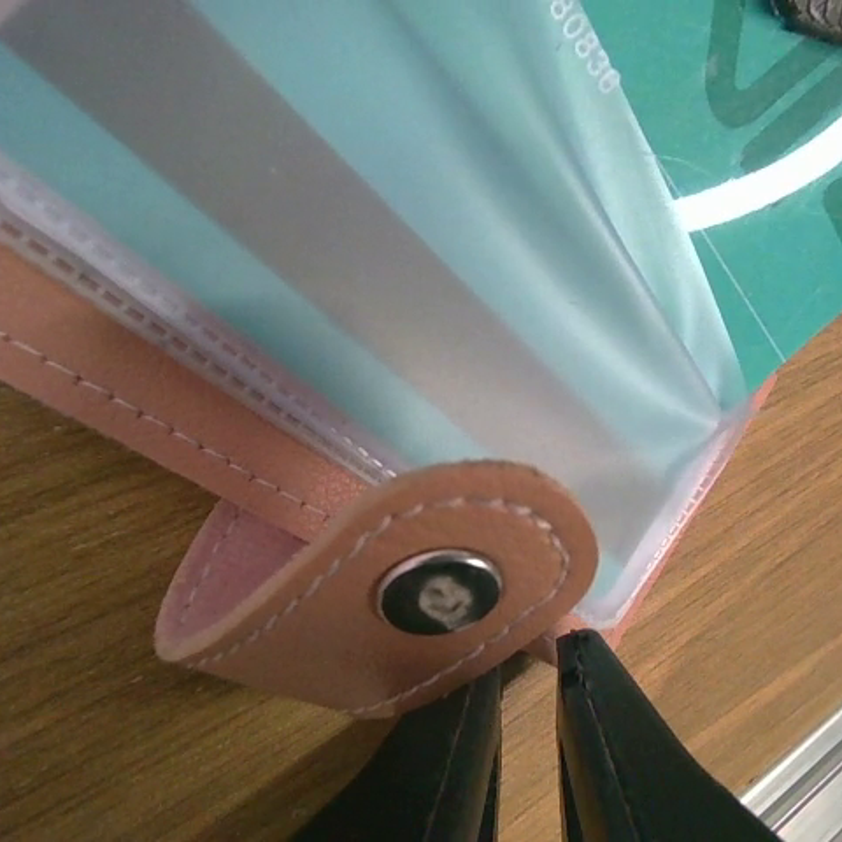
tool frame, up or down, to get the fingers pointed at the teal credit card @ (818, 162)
Shift up.
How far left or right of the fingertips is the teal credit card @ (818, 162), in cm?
Something like 4 centimeters to the right.
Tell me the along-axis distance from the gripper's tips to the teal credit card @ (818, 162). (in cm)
Around 2 centimeters forward.
